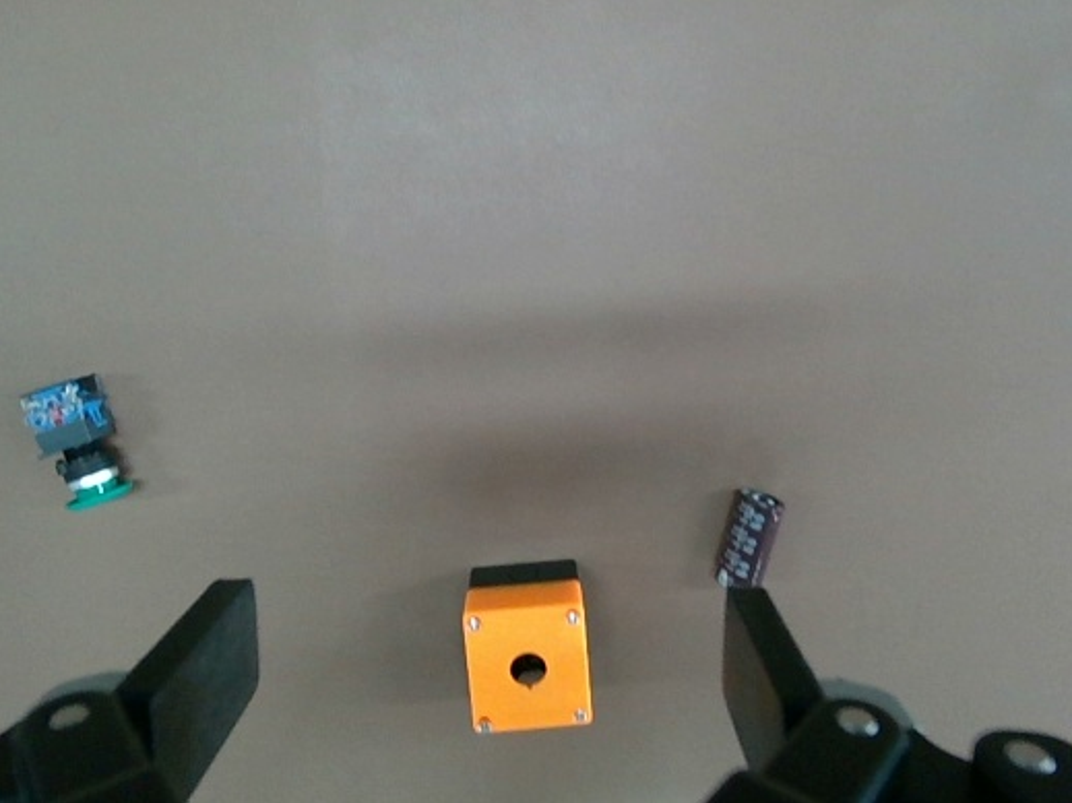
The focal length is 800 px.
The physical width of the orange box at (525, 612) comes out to 7.2 cm.
